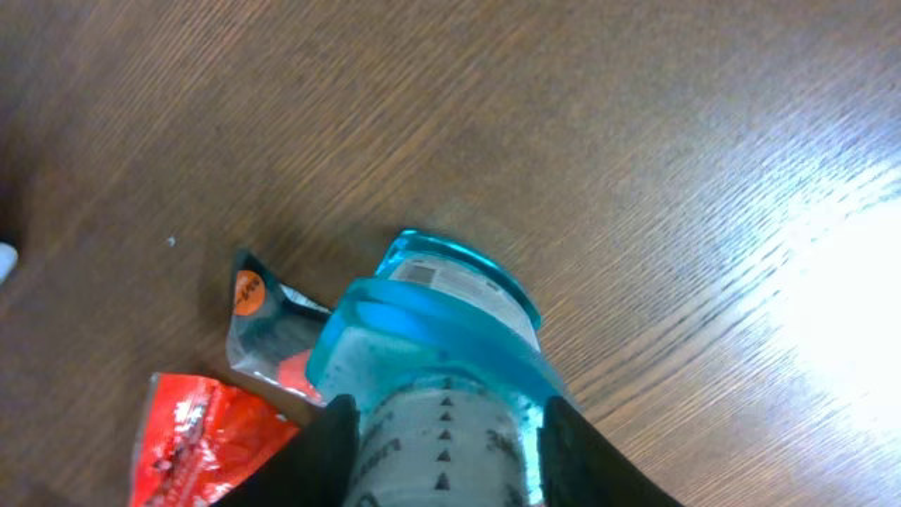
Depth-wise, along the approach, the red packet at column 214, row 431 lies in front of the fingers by 9.8 cm.
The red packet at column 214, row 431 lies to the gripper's left.
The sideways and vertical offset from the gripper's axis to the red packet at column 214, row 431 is 11.8 cm to the left and 10.7 cm down.
